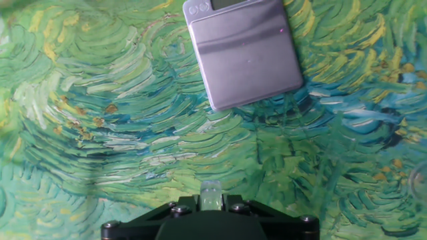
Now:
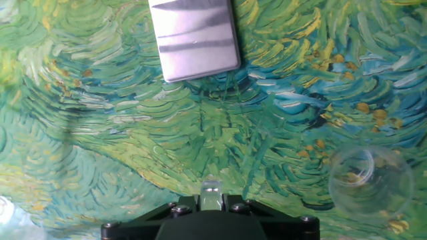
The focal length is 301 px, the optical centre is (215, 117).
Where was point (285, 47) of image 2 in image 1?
[349, 59]
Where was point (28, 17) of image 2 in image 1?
[24, 46]
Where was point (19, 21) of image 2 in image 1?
[12, 51]
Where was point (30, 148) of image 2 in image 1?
[40, 208]
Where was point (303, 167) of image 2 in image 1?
[380, 192]
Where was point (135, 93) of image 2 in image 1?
[173, 127]
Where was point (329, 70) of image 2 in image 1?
[399, 81]
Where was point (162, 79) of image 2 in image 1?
[206, 107]
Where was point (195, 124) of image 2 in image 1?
[251, 156]
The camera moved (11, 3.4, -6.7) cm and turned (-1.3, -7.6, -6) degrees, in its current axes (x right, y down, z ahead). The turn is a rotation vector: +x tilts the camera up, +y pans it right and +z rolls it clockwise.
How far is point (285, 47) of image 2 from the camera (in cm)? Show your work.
Same point in image 1: (349, 59)
Lens distortion: small
Without the rotation = (349, 59) rotated by (1.3, 7.6, 6) degrees = (407, 65)
Disparity in x = 407 - 285 = 122 px
Pixels from centre = 407 - 215 = 192 px
Depth = (focal length * move right - pixels from centre * move ahead) / disparity = (301 * 11 - 192 * (-6.7)) / 122 = (3311 - (-1286.4)) / 122 = 4597.4 / 122 = 37.7 cm
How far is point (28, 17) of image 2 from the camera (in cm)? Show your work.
Same point in image 1: (24, 46)
Lens distortion: small
Without the rotation = (24, 46) rotated by (1.3, 7.6, 6) degrees = (83, 28)
Disparity in x = 83 - 28 = 55 px
Pixels from centre = 83 - 215 = -132 px
Depth = (focal length * move right - pixels from centre * move ahead) / disparity = (301 * 11 - (-132) * (-6.7)) / 55 = (3311 - 884.4) / 55 = 2426.6 / 55 = 44.1 cm
